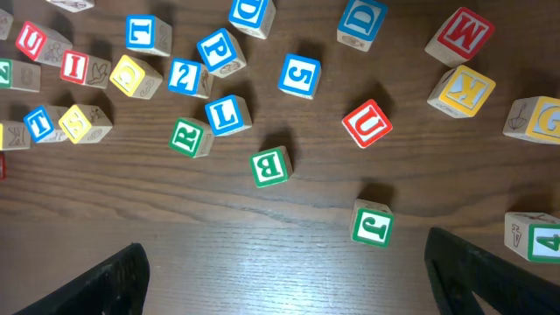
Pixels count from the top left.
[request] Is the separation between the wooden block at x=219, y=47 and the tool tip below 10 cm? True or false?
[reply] False
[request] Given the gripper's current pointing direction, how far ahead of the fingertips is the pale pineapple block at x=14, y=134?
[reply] Approx. 0.223 m.
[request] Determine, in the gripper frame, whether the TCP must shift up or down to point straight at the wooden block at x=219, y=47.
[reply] Up.
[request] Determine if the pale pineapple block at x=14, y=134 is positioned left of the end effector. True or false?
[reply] True
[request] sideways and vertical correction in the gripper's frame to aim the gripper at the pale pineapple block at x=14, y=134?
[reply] Left 0.296 m / down 0.038 m.
